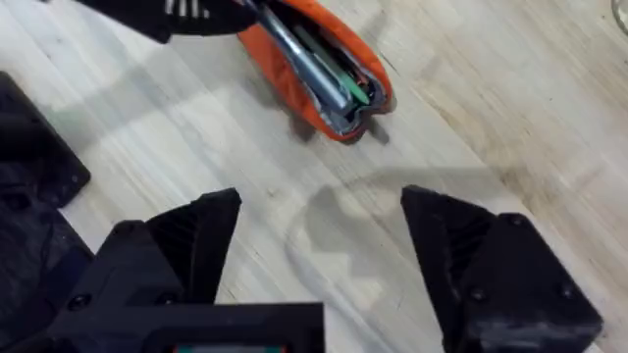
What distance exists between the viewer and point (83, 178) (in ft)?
1.550

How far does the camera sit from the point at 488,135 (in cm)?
40.2

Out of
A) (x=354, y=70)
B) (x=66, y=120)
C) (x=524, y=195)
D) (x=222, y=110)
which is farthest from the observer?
(x=66, y=120)

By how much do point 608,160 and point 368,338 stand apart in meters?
0.333

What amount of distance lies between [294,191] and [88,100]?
0.997 feet

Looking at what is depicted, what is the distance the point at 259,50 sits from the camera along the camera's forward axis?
0.379 meters

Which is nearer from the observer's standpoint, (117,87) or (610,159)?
(610,159)

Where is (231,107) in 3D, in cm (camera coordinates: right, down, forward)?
(-10.9, -8.0, 44.7)

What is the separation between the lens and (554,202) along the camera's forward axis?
0.394 m

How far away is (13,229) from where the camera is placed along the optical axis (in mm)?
528

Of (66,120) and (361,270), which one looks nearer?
(361,270)

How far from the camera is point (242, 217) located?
1.473ft

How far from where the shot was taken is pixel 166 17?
190 mm

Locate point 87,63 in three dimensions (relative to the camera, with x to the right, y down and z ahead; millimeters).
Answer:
(-306, -144, 475)

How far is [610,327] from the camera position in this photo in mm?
389

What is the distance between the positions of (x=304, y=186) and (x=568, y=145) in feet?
0.972

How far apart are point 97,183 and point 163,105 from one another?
0.461 ft

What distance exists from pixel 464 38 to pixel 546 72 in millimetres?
94

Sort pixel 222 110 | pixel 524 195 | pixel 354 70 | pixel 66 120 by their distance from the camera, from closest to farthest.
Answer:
1. pixel 354 70
2. pixel 524 195
3. pixel 222 110
4. pixel 66 120

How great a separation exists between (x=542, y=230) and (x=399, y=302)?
178 millimetres

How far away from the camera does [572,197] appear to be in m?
0.391

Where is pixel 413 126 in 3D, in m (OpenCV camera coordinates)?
(0.109, -0.053, 0.414)
